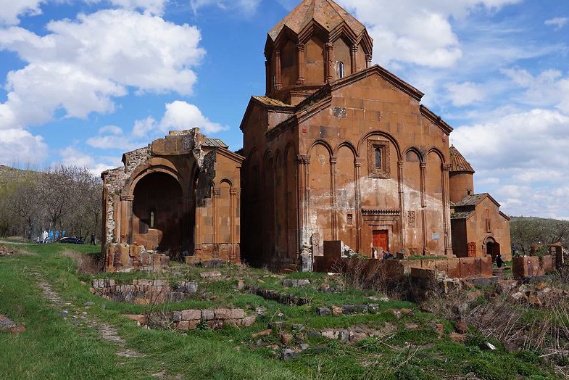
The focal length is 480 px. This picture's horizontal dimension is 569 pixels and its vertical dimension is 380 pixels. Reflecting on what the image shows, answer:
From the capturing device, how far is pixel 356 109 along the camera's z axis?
17.7m

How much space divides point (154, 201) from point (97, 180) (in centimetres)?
2552

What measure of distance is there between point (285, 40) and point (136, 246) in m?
11.1

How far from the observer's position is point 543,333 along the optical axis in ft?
22.7

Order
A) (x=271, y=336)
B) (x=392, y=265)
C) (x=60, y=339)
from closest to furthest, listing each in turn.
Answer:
(x=60, y=339)
(x=271, y=336)
(x=392, y=265)

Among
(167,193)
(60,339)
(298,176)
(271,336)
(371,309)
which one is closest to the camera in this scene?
(60,339)

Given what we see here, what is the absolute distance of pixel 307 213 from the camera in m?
16.5

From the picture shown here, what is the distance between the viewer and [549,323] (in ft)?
24.7

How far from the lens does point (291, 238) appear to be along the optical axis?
16916mm

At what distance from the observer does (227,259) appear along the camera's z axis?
18.9 meters

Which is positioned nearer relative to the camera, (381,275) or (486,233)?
(381,275)

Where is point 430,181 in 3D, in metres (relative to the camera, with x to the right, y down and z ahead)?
(5.65, -0.33, 18.60)

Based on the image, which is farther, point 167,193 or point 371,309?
point 167,193

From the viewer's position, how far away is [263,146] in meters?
20.5

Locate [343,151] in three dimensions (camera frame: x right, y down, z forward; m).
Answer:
(2.16, -1.38, 17.40)

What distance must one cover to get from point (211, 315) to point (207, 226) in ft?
34.0

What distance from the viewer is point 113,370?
5.21 metres

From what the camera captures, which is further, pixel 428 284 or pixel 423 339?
pixel 428 284

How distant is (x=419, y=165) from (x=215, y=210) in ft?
26.5

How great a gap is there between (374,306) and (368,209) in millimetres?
8187

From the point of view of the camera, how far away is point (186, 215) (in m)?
21.6

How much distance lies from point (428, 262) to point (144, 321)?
7878 mm

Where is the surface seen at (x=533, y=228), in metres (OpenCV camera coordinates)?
(18.46, 2.86, 35.49)
